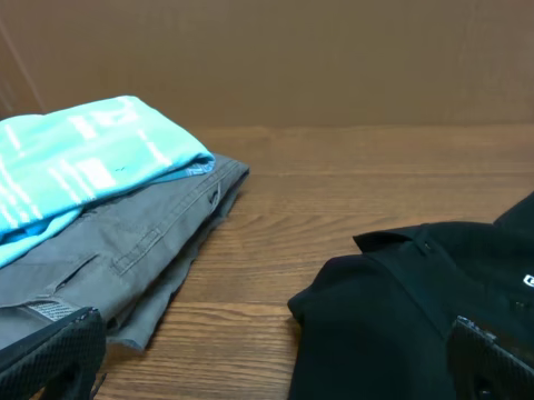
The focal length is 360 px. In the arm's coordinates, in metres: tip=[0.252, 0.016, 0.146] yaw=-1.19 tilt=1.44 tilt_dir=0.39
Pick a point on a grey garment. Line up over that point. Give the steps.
Grey garment: pixel (111, 266)
Going straight down, the gripper lands: below the image
Gap right in the image ~ -0.115 m
Gap up in the image ~ 0.115 m
Image right, in the arm's axes = (cos(yaw), sin(yaw)) = (cos(-1.19), sin(-1.19)) = (0.372, -0.928)
Image up, in the arm's axes = (-sin(yaw), cos(yaw)) = (0.928, 0.372)
Move = gap right * image right + gap up * image up = -0.115 * (0.372, -0.928) + 0.115 * (0.928, 0.372) = (0.064, 0.150) m
New position = tip + move = (0.252, 0.016) + (0.064, 0.150) = (0.316, 0.166) m
Distance to move = sqrt(0.064**2 + 0.150**2) = 0.163 m
Lined up before the move (within 0.02 m)? 0.163 >= 0.02, so no
